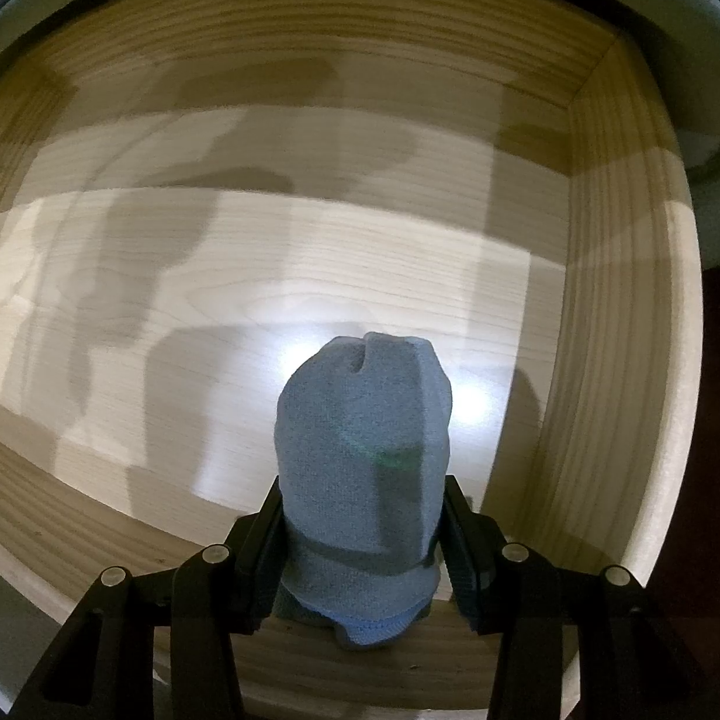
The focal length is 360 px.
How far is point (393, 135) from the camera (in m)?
0.132
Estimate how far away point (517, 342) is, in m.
0.130
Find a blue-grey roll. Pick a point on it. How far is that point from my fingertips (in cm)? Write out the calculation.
Where the fingertips would meet: pixel (366, 486), depth ≈ 12.9 cm
Blue-grey roll: pixel (369, 440), depth ≈ 8.2 cm
Ahead = object depth − fingertip depth = 8.2 − 12.9 = -4.7 cm
Right of the fingertips ≈ 0.0 cm
Down from the fingertips ≈ -2.4 cm
Distance = √(ahead² + right² + down²) = √((-4.7)² + 0.0² + (-2.4)²) = 5.3 cm
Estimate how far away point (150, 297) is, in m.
0.128
